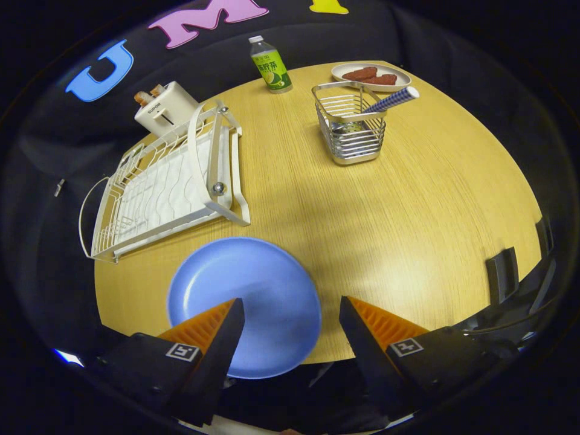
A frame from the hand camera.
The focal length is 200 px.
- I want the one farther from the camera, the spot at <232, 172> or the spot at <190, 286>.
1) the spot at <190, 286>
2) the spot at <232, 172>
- 2
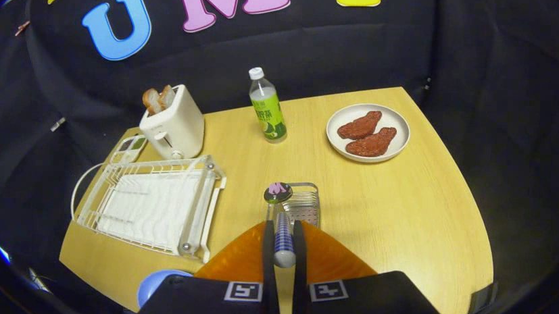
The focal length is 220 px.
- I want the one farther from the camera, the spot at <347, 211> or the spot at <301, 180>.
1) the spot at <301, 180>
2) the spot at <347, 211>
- 1
